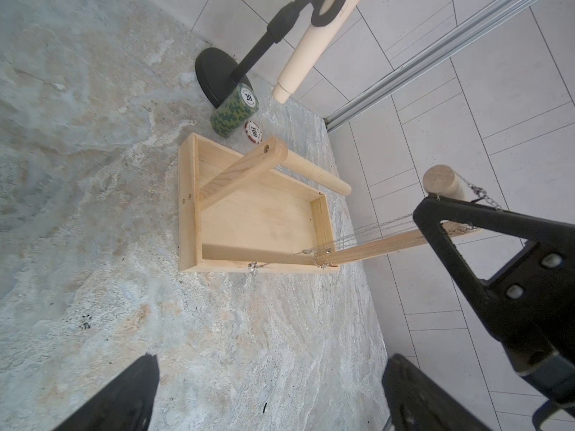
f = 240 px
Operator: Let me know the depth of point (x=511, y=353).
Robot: 5.1 inches
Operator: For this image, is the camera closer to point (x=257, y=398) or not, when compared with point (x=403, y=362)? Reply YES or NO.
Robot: NO
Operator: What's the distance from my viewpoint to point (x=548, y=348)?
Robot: 4.7 inches
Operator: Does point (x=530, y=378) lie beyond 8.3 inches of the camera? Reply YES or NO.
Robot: NO
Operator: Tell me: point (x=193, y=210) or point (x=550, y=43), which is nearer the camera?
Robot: point (x=193, y=210)
